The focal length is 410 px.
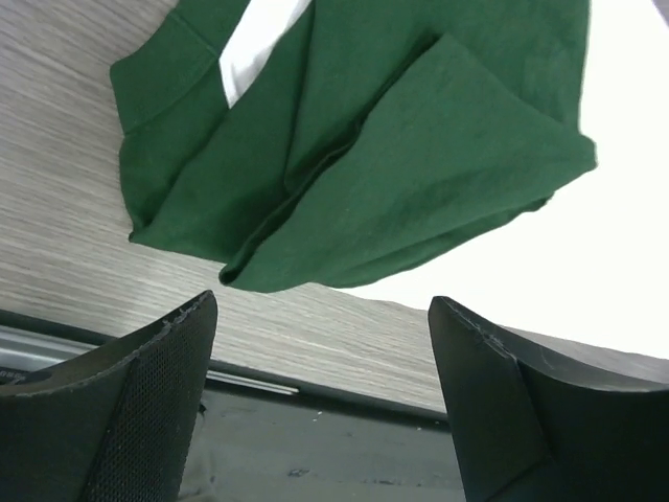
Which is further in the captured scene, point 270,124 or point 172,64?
point 270,124

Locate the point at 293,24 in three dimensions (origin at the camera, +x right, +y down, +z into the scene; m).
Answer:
(-0.021, -0.112, 0.200)

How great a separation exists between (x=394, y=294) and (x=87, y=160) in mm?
199

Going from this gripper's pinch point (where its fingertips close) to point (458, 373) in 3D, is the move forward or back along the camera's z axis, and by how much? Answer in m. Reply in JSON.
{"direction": "back", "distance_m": 0.033}

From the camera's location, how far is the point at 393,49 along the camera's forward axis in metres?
0.219

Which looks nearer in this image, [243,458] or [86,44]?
[86,44]

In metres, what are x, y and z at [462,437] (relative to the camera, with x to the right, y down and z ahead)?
(0.035, 0.051, 0.113)

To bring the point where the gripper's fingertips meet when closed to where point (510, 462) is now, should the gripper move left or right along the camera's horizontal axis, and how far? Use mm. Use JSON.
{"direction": "right", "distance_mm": 39}

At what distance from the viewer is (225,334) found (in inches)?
9.86

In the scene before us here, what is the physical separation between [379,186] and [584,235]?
0.213 metres

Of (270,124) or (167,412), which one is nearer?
(167,412)

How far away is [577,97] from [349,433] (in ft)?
0.950

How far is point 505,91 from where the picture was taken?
0.239m

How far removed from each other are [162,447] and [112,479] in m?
0.023

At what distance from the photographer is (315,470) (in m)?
0.323

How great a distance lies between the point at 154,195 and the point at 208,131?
0.136ft

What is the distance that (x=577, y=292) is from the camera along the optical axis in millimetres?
369

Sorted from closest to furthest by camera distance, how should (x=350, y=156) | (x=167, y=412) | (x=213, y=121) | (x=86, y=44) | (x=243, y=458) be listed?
(x=167, y=412), (x=86, y=44), (x=213, y=121), (x=350, y=156), (x=243, y=458)

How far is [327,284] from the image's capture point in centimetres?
26.0

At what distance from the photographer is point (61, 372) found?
0.257ft

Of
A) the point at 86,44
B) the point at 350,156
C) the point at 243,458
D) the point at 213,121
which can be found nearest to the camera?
the point at 86,44

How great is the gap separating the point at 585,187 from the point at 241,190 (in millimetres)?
269

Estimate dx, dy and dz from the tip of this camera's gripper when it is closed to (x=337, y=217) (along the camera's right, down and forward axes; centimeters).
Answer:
(0.4, -3.9, 8.6)

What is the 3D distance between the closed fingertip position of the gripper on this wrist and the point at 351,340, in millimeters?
148

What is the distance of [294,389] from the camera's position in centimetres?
28.8

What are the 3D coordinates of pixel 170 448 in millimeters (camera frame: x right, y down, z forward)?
(-42, 49, 103)

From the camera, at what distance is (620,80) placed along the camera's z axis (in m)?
0.289
